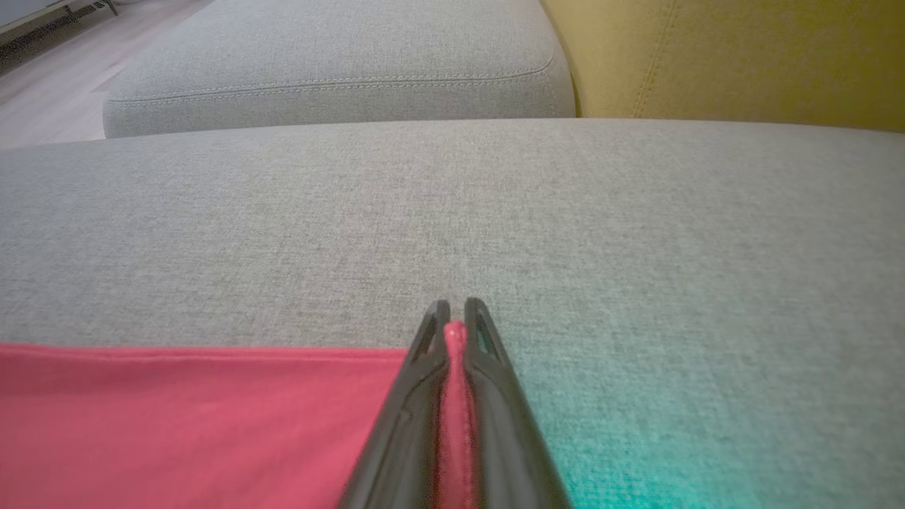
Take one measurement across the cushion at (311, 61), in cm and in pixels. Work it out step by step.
Real size ≈ 49.9 cm
Opposite edges: (124, 70), (561, 50)
Size in the image = sqrt((561 - 124)^2 + (70 - 50)^2) = 437 px
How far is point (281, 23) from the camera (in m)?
0.386
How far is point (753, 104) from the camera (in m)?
0.280
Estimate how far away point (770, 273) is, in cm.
11.6
